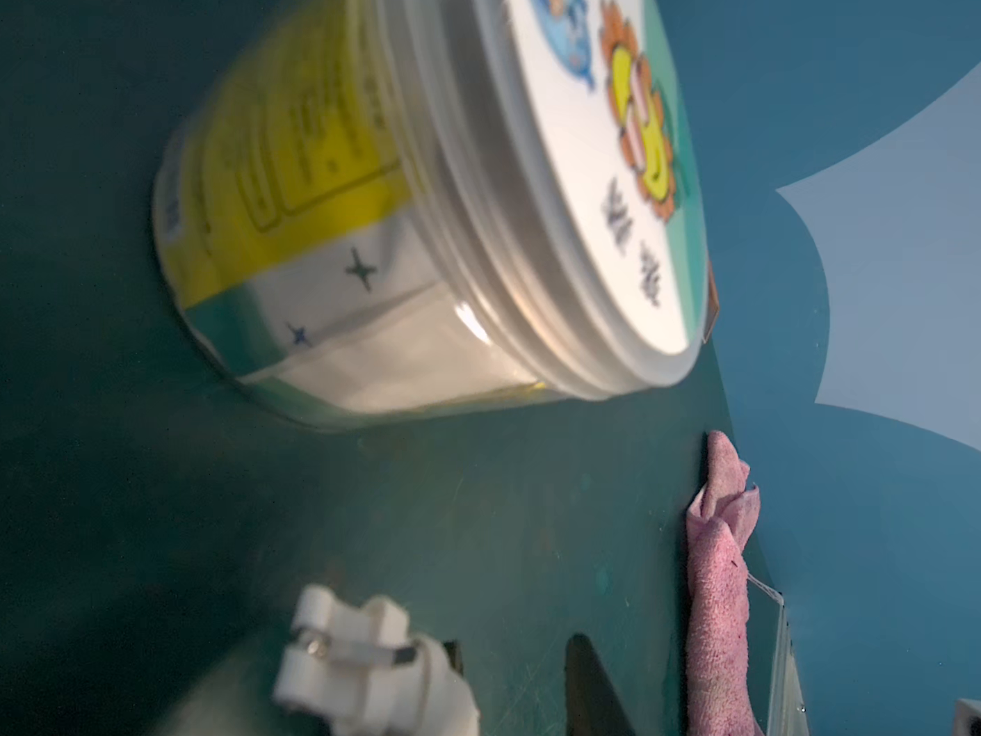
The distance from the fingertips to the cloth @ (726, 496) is 348 millimeters.
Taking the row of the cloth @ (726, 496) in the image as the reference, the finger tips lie below it.
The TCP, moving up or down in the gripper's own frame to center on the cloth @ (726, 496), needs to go 169 millimeters down.
